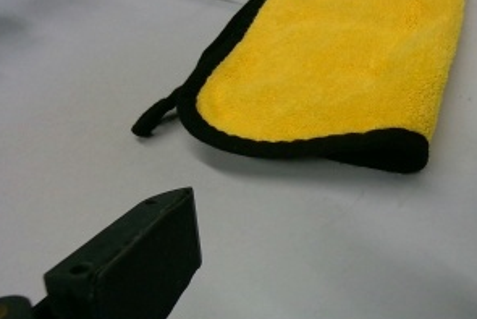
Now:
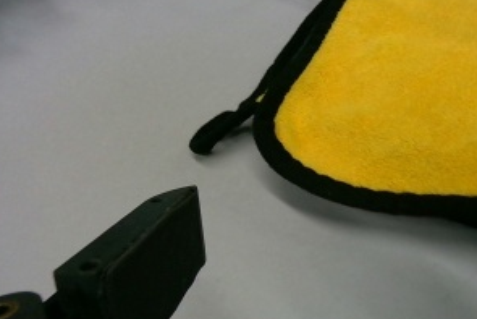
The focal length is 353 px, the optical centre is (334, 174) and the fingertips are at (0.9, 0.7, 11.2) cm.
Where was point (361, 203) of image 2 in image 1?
[261, 153]
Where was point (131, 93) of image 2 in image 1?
[88, 96]
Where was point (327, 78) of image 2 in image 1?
[246, 62]
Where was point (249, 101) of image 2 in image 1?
[180, 87]
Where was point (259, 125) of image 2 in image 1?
[181, 102]
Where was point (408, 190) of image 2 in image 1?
[298, 137]
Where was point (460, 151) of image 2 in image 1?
[341, 103]
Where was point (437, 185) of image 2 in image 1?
[320, 130]
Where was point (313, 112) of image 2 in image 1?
[230, 89]
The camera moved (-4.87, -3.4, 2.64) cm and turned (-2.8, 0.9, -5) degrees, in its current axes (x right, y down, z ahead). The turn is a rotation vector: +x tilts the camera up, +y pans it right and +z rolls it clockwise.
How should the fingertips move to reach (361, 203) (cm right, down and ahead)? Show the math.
In image 1: (261, 153)
Lens distortion: small
Without the rotation = (261, 153) rotated by (2.8, -0.9, 5) degrees = (258, 129)
Disparity in x = 258 - 361 = -103 px
Pixels from centre = 258 - 334 = -76 px
Depth = (focal length * move right - pixels from centre * move ahead) / disparity = (353 * (-4.87) - (-76) * 2.64) / (-103) = (-1719.11 - (-200.64)) / (-103) = -1518.47 / (-103) = 14.7 cm
Right of the camera = (x - centre x) * depth / focal length = (361 - 334) * 14.7 / 353 = 1.1 cm
Down from the camera = (y - centre y) * depth / focal length = (203 - 174) * 14.7 / 353 = 1.2 cm
From the fingertips = (right, down, depth) - fingertips = (1.1, 1.2, 14.7) - (0.9, 0.7, 11.2) = (0.2, 0.5, 3.5) cm
Between the fingers? no
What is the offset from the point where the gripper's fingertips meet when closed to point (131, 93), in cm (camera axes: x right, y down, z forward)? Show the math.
In image 1: (88, 96)
Lens distortion: small
Without the rotation = (88, 96) rotated by (2.8, -0.9, 5) degrees = (85, 55)
Disparity in x = 85 - 131 = -46 px
Pixels from centre = 85 - 334 = -249 px
Depth = (focal length * move right - pixels from centre * move ahead) / disparity = (353 * (-4.87) - (-249) * 2.64) / (-46) = (-1719.11 - (-657.36)) / (-46) = -1061.75 / (-46) = 23.1 cm
Right of the camera = (x - centre x) * depth / focal length = (131 - 334) * 23.1 / 353 = -13.3 cm
Down from the camera = (y - centre y) * depth / focal length = (93 - 174) * 23.1 / 353 = -5.3 cm
From the fingertips = (right, down, depth) - fingertips = (-13.3, -5.3, 23.1) - (0.9, 0.7, 11.2) = (-14.2, -6.0, 11.9) cm
Between the fingers? no
